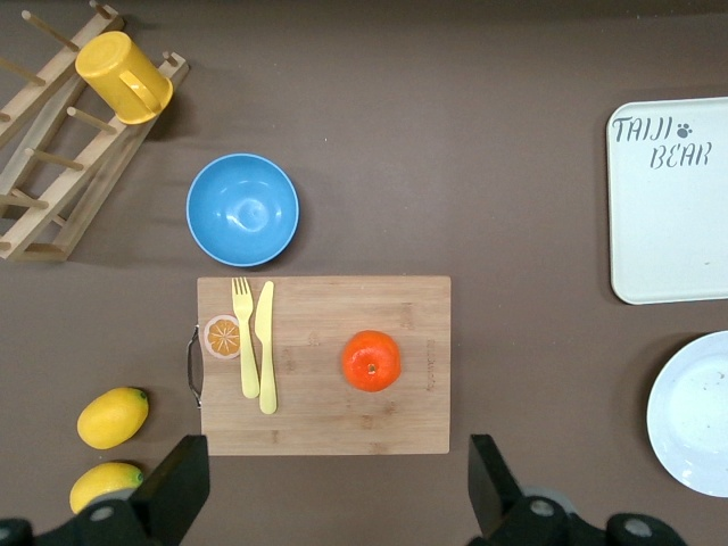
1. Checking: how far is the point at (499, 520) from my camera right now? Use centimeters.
11.2 cm
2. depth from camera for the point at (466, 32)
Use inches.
22.5 in
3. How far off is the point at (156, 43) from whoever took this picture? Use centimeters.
56.6 cm
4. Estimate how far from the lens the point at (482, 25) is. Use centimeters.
57.1 cm
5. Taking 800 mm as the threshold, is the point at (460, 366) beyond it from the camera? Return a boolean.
False
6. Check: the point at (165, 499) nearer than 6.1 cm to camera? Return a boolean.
False
